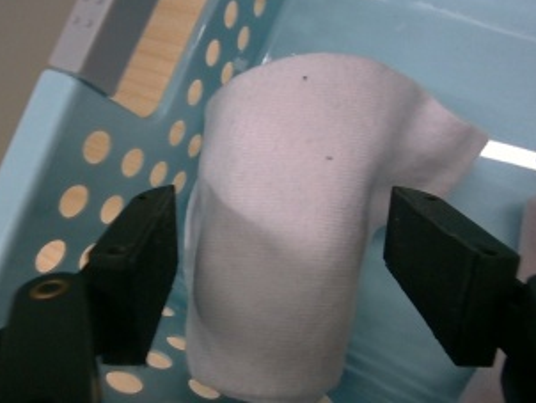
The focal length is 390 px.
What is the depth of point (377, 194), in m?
0.094
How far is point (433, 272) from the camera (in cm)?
7.5
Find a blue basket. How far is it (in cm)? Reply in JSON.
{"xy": [510, 43], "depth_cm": 14.5}
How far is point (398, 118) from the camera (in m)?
0.101
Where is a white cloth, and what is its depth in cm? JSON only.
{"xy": [327, 130], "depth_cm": 9.2}
